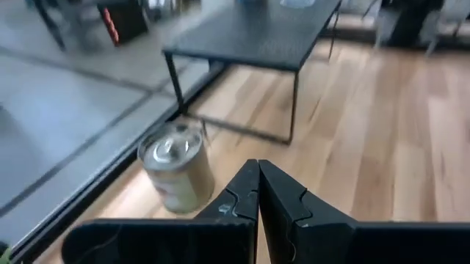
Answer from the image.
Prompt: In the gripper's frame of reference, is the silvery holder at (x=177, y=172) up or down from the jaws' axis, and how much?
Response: 7 centimetres down.

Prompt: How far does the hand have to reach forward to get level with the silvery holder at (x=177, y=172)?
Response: 13 centimetres.

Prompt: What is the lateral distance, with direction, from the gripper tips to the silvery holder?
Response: 8 centimetres left.

